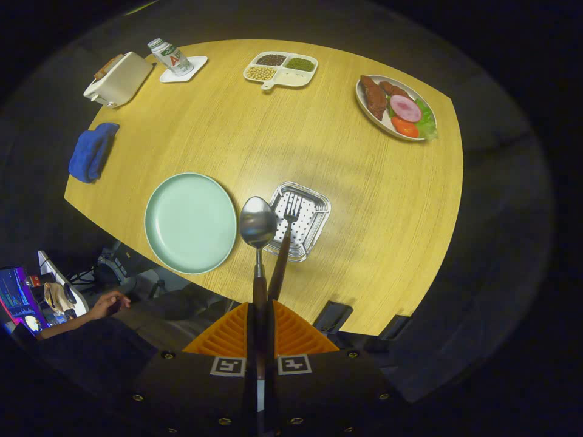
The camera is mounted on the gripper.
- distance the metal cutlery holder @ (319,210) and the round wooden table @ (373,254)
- 5.3 in
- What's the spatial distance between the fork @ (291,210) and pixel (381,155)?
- 8.4 in
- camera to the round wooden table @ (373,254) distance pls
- 13.3 in
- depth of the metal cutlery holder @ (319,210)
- 13.5 in
